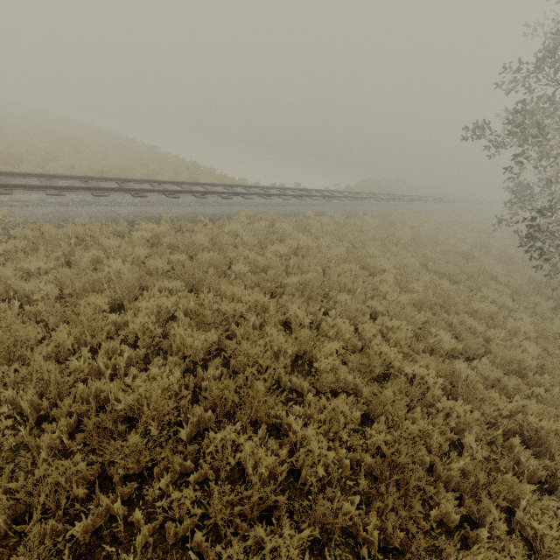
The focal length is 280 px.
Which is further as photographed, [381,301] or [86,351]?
[381,301]

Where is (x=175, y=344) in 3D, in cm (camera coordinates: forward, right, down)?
(469, -175, 108)

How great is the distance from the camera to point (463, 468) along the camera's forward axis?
12.6ft

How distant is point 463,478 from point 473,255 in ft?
36.8

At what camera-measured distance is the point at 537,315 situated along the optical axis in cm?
859

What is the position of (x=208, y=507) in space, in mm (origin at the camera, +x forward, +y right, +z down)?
(2861, -729, 2329)

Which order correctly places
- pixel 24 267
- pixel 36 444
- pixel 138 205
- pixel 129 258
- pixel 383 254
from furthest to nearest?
1. pixel 383 254
2. pixel 138 205
3. pixel 129 258
4. pixel 24 267
5. pixel 36 444

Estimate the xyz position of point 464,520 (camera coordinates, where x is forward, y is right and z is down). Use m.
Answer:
(3.44, 2.26, 2.95)

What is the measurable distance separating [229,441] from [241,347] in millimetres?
1606

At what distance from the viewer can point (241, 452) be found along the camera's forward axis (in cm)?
341

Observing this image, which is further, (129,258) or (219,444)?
(129,258)

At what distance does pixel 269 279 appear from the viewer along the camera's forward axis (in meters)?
7.01

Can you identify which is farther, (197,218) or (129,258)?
(197,218)

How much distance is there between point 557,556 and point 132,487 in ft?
15.3

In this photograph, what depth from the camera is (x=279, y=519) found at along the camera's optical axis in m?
2.93

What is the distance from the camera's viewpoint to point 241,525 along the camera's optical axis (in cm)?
283

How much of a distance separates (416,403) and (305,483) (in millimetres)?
2438

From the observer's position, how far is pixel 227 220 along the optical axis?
10977 millimetres

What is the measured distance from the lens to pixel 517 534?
3389 millimetres

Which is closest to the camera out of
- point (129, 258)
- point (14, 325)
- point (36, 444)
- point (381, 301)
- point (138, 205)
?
point (36, 444)
